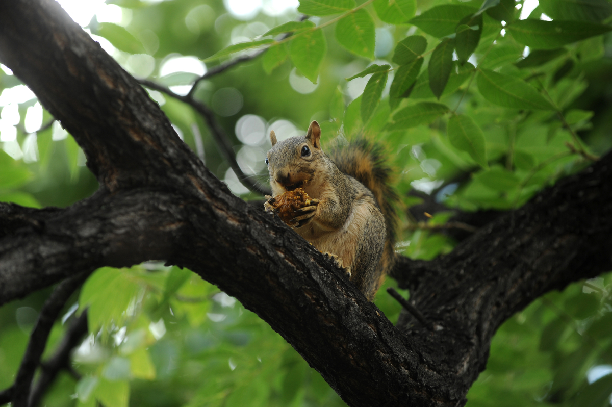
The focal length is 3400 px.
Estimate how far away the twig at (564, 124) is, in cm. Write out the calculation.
Edges: (535, 80), (596, 160)
Physical span ≈ 12.3 cm
Span in pixels = √((596 − 535)² + (160 − 80)²) = 101 px
Depth = focal length × physical span / span in pixels = 3400 × 12.3 / 101 = 414.1 cm
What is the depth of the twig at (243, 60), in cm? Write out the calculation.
Edges: (180, 95), (308, 15)
Physical span ≈ 18.6 cm
Span in pixels = √((308 − 180)² + (95 − 15)²) = 151 px
Depth = focal length × physical span / span in pixels = 3400 × 18.6 / 151 = 418.8 cm
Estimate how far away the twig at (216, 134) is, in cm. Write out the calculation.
Edges: (154, 82), (268, 194)
Physical span ≈ 19.6 cm
Span in pixels = √((268 − 154)² + (194 − 82)²) = 160 px
Depth = focal length × physical span / span in pixels = 3400 × 19.6 / 160 = 416.5 cm
